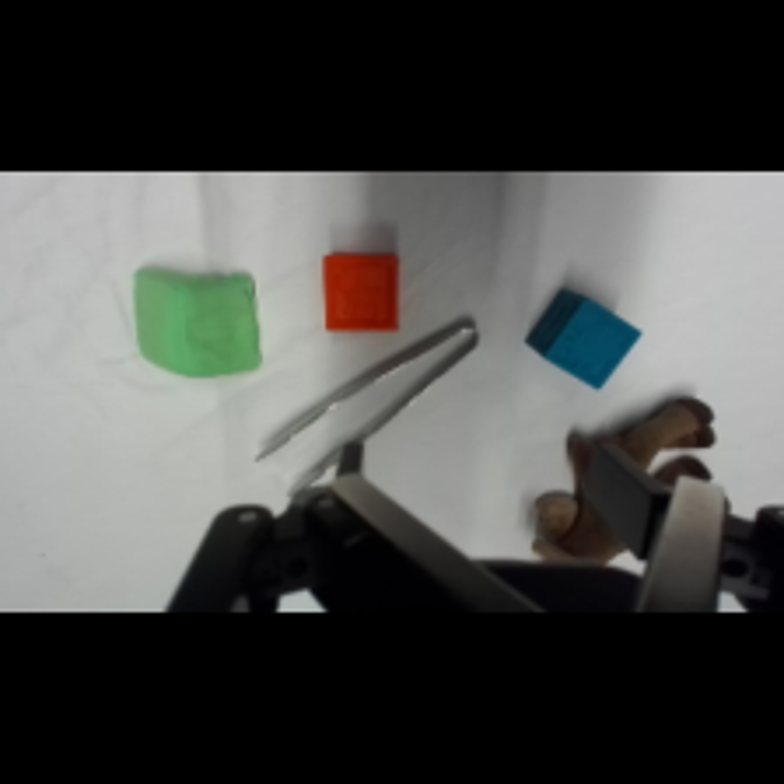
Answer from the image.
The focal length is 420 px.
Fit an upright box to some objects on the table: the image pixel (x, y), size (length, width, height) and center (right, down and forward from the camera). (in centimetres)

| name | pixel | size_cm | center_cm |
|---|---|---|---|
| green block | [190, 327] | [9.5, 7.9, 4.5] | [-16.0, -5.7, 35.1] |
| blue cube | [579, 337] | [6.3, 5.6, 4.8] | [15.6, -4.6, 35.8] |

